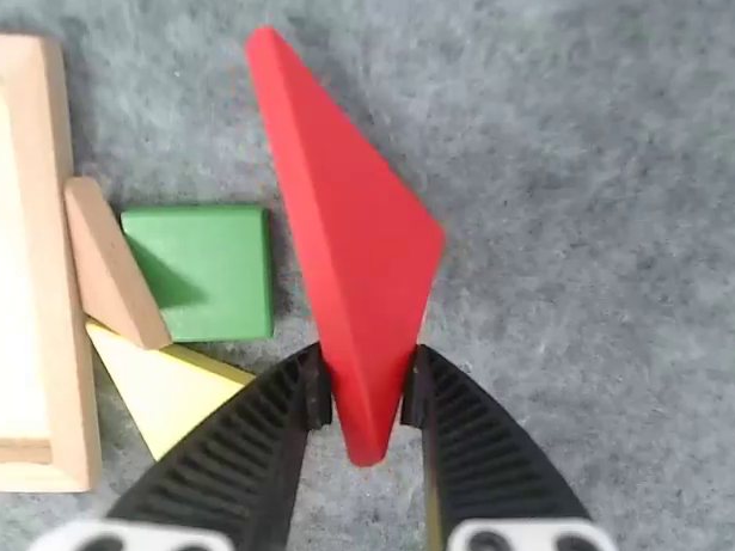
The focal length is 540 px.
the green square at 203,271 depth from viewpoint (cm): 14.3
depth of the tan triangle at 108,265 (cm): 13.6
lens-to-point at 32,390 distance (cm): 15.8
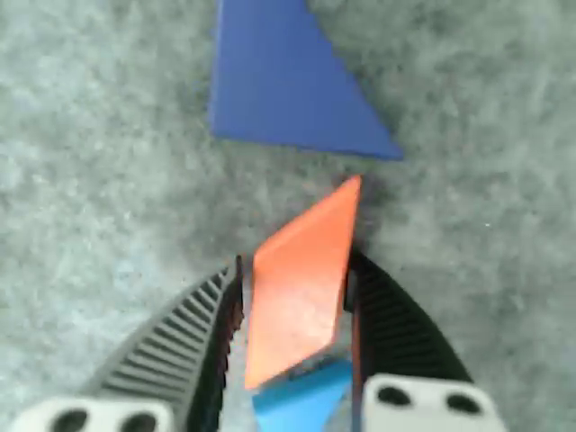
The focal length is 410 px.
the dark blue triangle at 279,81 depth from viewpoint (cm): 9.1
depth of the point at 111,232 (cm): 11.4
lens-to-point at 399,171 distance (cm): 10.9
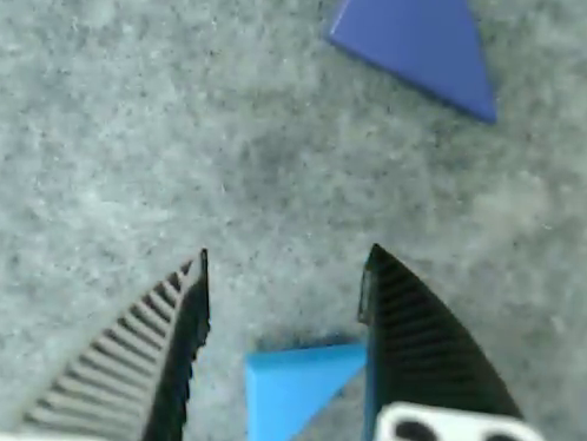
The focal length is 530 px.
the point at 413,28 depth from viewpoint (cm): 12.6
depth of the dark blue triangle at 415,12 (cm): 12.5
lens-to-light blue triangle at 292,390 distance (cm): 14.7
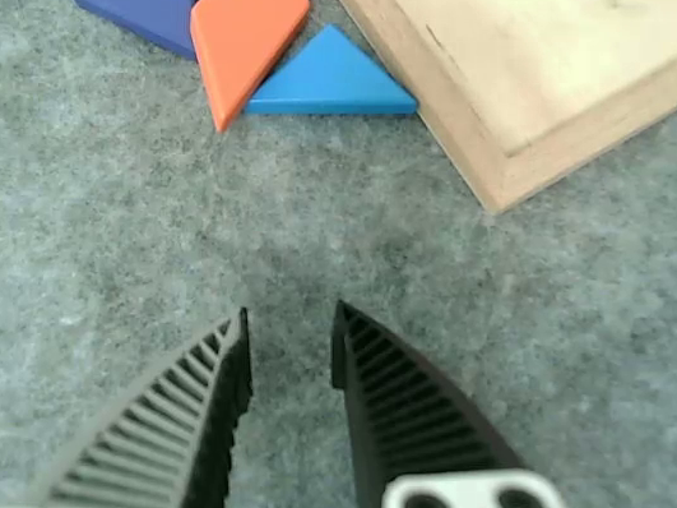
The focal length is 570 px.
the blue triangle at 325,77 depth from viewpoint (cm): 15.5
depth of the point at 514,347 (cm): 14.8
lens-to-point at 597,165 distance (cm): 15.9
